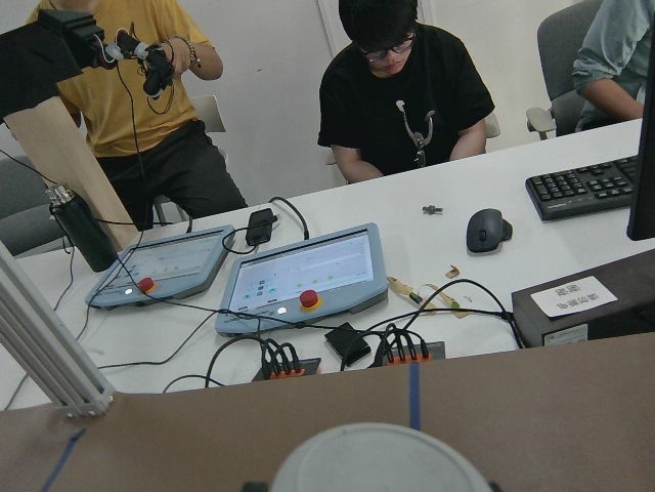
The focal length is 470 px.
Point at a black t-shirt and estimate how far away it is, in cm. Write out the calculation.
Pixel: (440, 81)
Endpoints: (320, 125), (480, 79)
Size in the image = √((480 - 320)² + (125 - 79)²) = 166 px
Real size ≈ 50.0 cm
Distance from the camera = focal length × real size / size in the image = 470 × 50.0 / 166 = 141.6 cm
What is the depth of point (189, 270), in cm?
98.3
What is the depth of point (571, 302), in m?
0.557
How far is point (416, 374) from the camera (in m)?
0.491
